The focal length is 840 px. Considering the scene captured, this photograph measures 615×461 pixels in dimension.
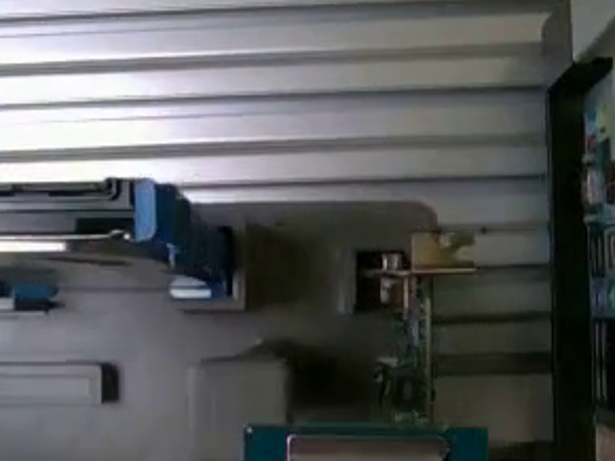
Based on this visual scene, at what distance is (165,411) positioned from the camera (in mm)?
363

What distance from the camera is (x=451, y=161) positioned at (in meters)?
0.378

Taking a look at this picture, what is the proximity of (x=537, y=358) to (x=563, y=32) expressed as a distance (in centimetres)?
13.8

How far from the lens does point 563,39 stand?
338mm

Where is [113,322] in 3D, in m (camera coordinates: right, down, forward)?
(-0.087, 0.041, 0.368)

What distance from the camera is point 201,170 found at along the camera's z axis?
0.383m

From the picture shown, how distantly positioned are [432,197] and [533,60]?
7.6 cm

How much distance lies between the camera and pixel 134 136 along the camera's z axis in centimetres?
38.5

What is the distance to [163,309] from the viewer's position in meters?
0.368

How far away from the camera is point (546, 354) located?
368mm

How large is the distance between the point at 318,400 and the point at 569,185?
0.465 feet

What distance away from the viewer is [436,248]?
246mm

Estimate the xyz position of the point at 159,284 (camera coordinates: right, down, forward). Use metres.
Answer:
(-0.066, 0.024, 0.369)

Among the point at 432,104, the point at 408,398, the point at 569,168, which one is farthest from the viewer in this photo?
the point at 432,104

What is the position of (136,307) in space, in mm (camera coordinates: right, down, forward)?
(-76, 35, 369)

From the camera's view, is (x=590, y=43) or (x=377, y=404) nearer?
(x=590, y=43)

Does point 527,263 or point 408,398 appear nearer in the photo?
point 408,398

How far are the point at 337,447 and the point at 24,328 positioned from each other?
265 mm

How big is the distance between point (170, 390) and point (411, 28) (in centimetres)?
19.5

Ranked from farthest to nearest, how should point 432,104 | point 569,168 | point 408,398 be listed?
point 432,104
point 569,168
point 408,398

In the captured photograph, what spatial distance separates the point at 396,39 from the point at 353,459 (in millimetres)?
279

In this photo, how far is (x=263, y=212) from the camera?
0.374m

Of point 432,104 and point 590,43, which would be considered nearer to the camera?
point 590,43
